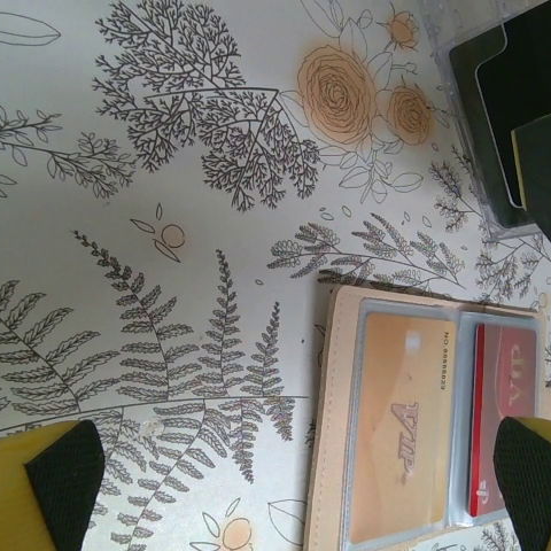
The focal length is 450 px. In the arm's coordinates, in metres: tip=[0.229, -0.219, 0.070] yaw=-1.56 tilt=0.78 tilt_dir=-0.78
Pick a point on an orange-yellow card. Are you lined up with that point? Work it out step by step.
Orange-yellow card: pixel (406, 431)
Spot straight below the gripper: (192, 397)
Gap right in the image ≈ 0.087 m
Gap up in the image ≈ -0.023 m
Image right, in the arm's axes = (cos(yaw), sin(yaw)) = (cos(-1.56), sin(-1.56)) = (0.011, -1.000)
Image up, in the arm's axes = (-sin(yaw), cos(yaw)) = (1.000, 0.011)
Move = gap right × image right + gap up × image up = 0.087 × (0.011, -1.000) + (-0.023) × (1.000, 0.011) = (-0.022, -0.087) m
Target = tip + move = (0.229, -0.219) + (-0.022, -0.087) = (0.207, -0.306) m
Distance to move = √((-0.022)² + (-0.087)²) = 0.090 m
Lined up (within 0.02 m)? 0.090 ≥ 0.02, so no
